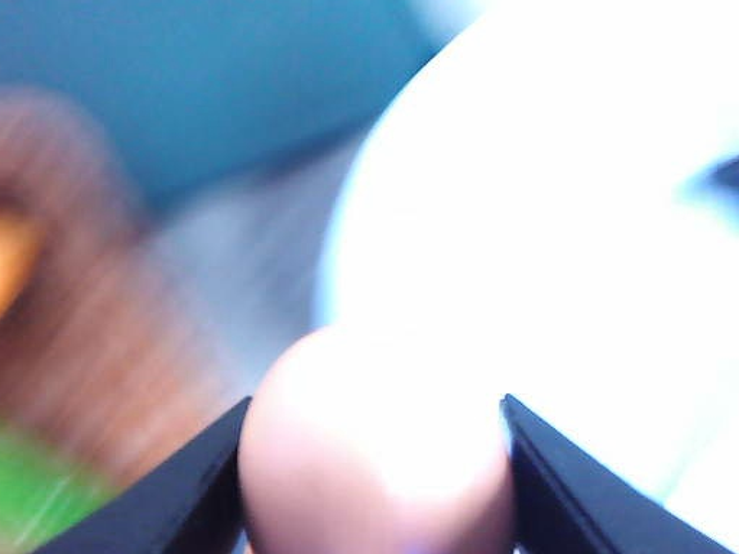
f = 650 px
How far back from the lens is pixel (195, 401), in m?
Roughly 0.244 m.
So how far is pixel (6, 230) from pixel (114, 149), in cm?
Looks like 7.3 cm.
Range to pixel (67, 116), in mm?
The camera is 316 mm from pixel (67, 116).
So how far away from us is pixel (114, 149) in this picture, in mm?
319 mm, roughly.
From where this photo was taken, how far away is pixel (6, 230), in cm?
Approximately 26.3 cm.
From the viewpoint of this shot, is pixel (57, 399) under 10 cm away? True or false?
False.
